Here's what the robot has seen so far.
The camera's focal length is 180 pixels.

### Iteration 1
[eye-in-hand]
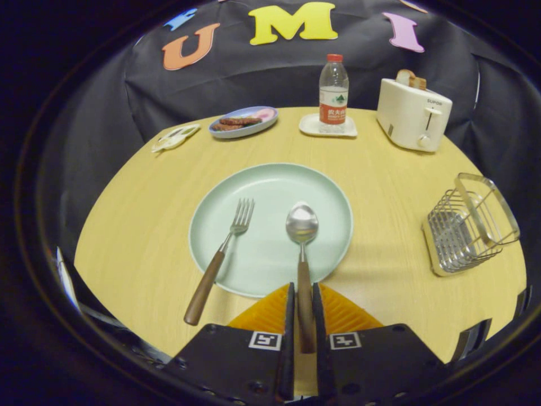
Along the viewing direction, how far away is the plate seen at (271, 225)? About 23.7 cm

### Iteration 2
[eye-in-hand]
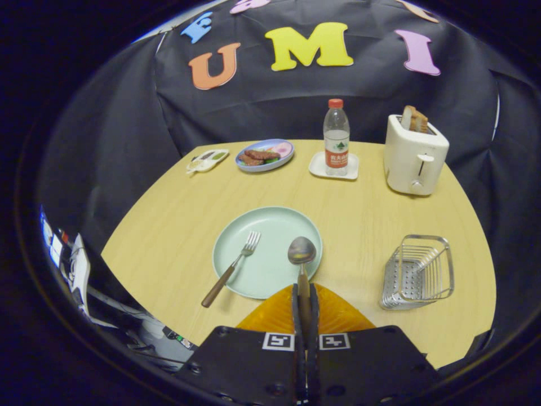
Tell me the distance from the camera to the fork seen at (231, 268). About 29.3 cm
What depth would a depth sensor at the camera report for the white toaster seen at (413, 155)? About 26.7 cm

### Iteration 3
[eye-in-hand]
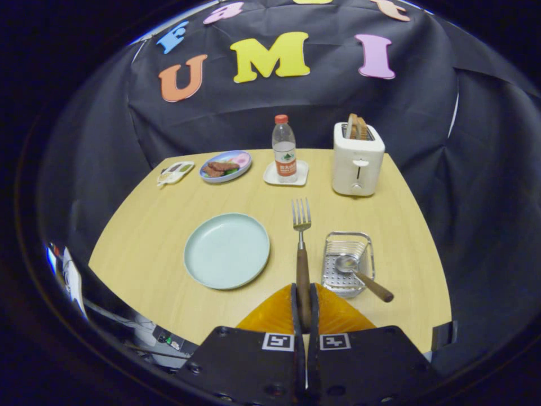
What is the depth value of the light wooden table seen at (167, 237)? About 45.5 cm
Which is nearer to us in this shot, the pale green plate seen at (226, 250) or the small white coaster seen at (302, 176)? The pale green plate
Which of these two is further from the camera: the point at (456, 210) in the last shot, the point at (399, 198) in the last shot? The point at (456, 210) in the last shot
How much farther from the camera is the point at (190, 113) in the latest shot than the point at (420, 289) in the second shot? 60.5 cm
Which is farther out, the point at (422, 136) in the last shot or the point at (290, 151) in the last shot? The point at (422, 136) in the last shot
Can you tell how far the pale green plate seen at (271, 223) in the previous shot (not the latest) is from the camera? About 37.9 cm
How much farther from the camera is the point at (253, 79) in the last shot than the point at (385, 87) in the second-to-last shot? 17.2 cm
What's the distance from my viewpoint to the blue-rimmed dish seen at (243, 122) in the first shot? About 44.9 cm
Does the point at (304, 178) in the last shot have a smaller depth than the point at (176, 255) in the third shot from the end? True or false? False
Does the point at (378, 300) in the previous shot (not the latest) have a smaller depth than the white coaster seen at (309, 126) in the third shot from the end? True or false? True
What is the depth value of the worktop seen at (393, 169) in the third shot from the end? About 27.5 cm
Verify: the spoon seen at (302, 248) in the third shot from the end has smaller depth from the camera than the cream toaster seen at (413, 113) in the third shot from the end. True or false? True
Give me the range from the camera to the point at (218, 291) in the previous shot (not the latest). About 25.0 cm
